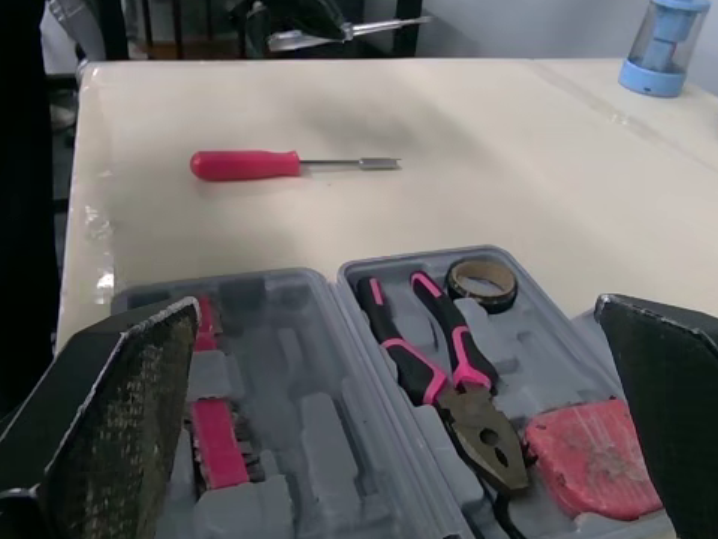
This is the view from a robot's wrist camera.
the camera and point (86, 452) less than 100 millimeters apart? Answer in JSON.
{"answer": true}
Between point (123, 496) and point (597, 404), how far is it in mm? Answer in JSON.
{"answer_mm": 263}
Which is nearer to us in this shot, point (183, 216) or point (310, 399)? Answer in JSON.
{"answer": "point (310, 399)"}
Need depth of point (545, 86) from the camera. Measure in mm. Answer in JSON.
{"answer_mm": 791}
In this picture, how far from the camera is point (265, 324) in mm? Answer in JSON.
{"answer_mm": 326}
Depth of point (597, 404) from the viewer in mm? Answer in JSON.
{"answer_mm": 284}
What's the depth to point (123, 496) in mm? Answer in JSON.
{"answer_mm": 66}
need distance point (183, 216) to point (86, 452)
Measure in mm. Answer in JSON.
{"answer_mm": 386}
